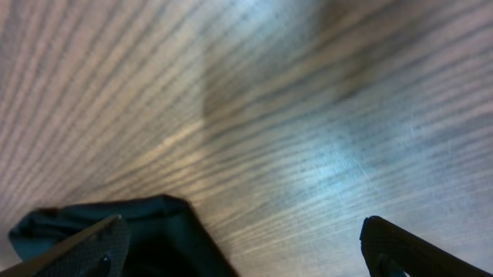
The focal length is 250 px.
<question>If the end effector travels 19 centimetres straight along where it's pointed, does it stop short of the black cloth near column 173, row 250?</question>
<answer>no</answer>
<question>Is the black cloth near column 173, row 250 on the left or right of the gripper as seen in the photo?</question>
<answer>left</answer>
